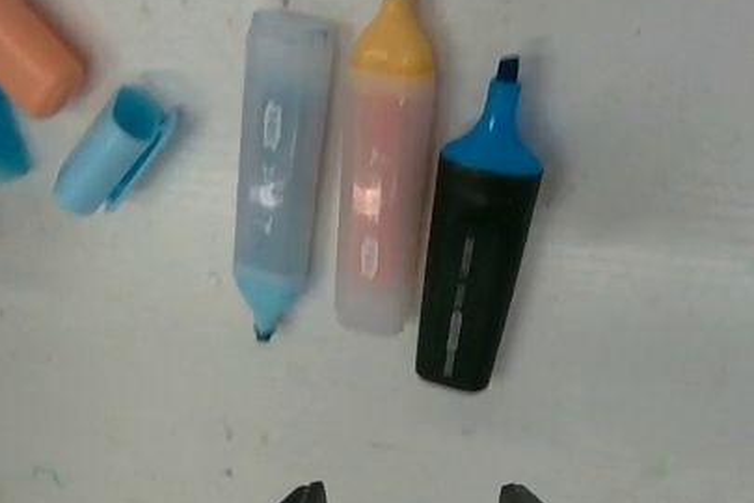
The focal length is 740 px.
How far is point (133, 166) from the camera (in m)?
0.219
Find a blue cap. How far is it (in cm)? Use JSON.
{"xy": [131, 131], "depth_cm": 20.7}
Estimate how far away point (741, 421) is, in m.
0.221
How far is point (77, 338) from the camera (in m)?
0.280
